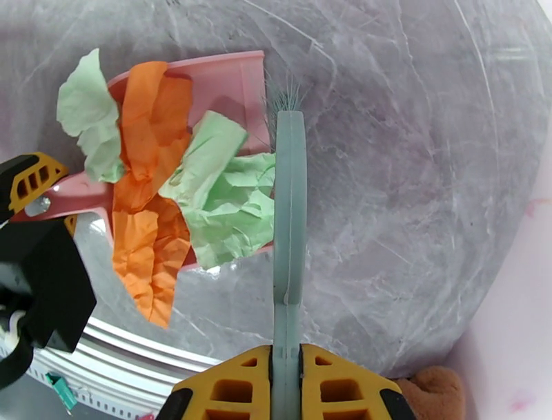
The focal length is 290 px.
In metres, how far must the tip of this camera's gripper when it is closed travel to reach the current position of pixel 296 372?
0.017

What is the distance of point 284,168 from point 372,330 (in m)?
0.275

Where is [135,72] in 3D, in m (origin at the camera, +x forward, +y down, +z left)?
(0.139, -0.081, 0.087)

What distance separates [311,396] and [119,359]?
273 millimetres

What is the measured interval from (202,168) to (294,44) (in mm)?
115

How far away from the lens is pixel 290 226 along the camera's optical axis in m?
0.077

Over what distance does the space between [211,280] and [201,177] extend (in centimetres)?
9.9

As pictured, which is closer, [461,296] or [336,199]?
[336,199]

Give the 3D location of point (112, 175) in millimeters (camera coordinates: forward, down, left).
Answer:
(155, -22, 105)

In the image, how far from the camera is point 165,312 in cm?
17.7

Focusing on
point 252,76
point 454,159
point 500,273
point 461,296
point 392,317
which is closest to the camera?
point 252,76

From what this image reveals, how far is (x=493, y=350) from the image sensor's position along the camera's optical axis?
13.15 inches

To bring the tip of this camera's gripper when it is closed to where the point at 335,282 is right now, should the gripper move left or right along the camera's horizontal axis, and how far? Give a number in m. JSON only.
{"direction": "right", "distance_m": 0.045}

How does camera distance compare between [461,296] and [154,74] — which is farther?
[461,296]

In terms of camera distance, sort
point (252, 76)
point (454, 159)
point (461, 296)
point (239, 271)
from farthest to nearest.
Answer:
point (461, 296)
point (454, 159)
point (239, 271)
point (252, 76)

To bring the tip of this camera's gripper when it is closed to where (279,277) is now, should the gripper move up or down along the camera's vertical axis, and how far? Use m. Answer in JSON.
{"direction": "up", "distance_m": 0.031}

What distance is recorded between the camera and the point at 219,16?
17.1 cm

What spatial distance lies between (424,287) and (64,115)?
36.8 cm

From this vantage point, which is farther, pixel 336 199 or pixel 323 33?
pixel 336 199

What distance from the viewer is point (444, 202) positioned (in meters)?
0.265

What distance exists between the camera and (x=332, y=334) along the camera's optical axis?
0.915ft

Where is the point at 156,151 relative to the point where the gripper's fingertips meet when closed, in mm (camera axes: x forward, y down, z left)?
(71, -84, 78)

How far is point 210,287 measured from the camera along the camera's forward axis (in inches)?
9.10

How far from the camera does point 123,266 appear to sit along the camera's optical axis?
0.550 feet

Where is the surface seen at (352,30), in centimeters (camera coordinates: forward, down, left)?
(19.5, -14.5, -5.6)

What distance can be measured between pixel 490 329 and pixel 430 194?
1.034ft

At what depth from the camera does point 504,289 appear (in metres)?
0.365
